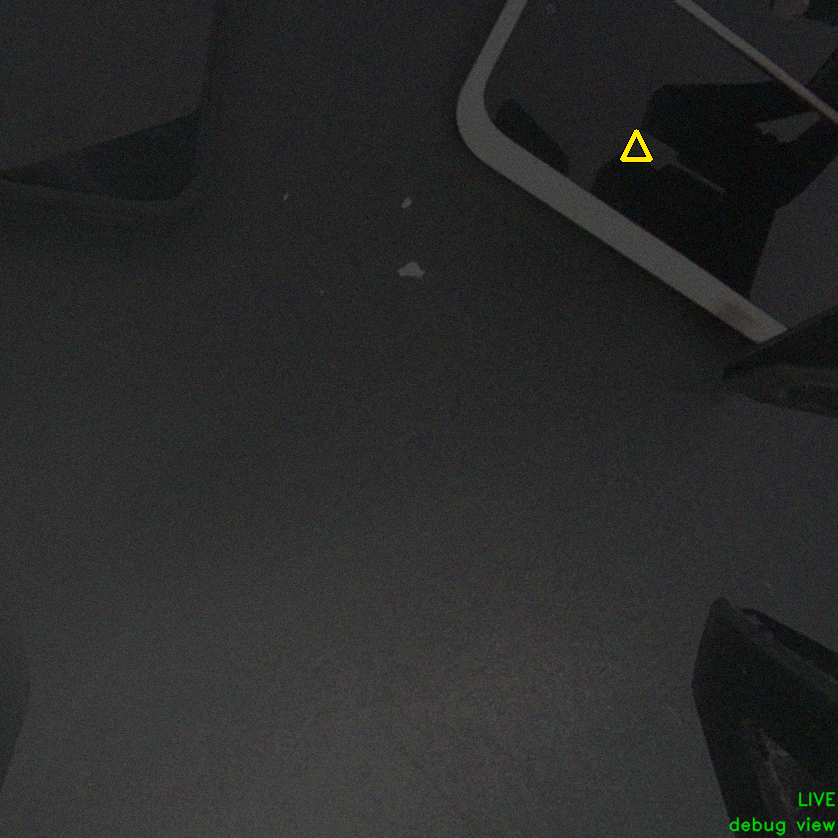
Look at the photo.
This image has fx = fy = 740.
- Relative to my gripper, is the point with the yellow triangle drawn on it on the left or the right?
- Right for the point with the yellow triangle drawn on it.
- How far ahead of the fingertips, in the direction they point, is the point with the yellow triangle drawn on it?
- About 0.140 metres.
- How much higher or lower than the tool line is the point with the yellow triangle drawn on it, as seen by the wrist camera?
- Approximately 0.046 metres up.
